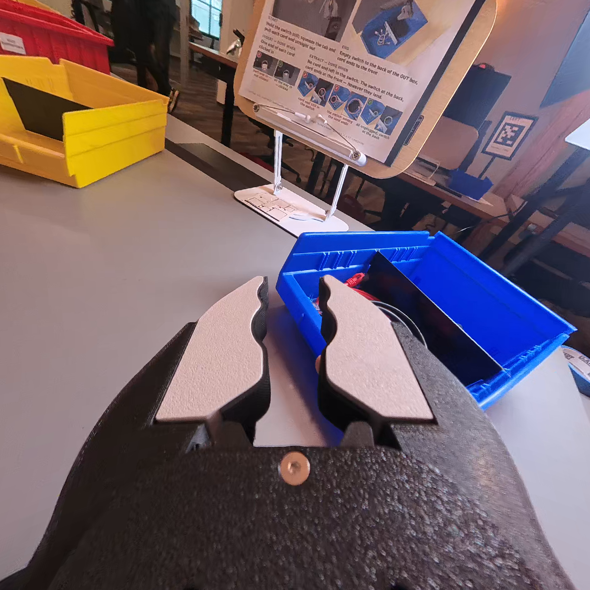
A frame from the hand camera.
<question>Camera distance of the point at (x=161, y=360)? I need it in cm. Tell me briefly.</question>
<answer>In camera coordinates, the point at (x=161, y=360) has a depth of 7.8 centimeters.</answer>
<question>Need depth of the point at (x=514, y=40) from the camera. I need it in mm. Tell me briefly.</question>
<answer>The camera sees the point at (x=514, y=40) at a depth of 4323 millimeters.</answer>
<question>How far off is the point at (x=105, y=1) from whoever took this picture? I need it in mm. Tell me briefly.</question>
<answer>The distance between the lens and the point at (x=105, y=1) is 3230 millimeters.</answer>
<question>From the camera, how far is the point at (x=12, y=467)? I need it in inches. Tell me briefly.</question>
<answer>The camera is separated from the point at (x=12, y=467) by 6.1 inches.</answer>
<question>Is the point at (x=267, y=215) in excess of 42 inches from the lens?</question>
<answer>no</answer>
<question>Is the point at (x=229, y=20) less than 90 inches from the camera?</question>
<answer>no</answer>
